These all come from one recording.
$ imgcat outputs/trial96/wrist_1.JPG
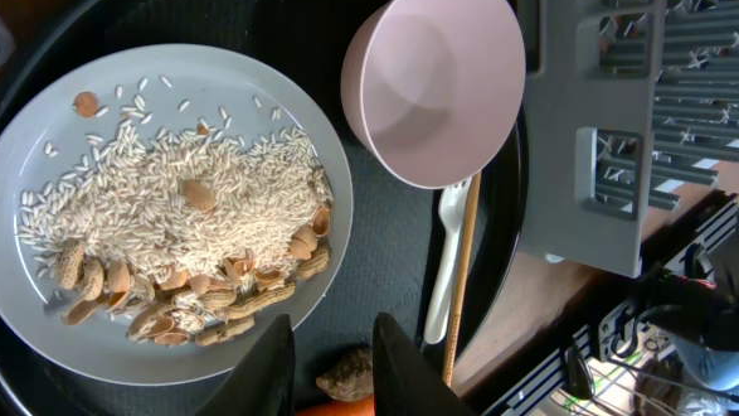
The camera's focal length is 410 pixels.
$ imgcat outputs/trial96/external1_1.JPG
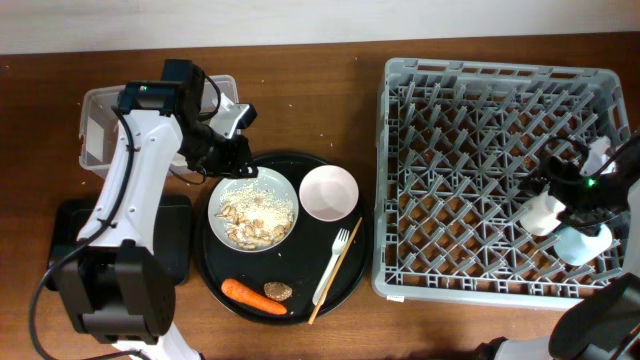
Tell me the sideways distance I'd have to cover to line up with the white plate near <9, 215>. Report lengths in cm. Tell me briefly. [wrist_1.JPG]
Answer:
Roughly 15.0 cm left.
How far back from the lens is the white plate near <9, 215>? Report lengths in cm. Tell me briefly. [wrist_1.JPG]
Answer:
About 18.5 cm.
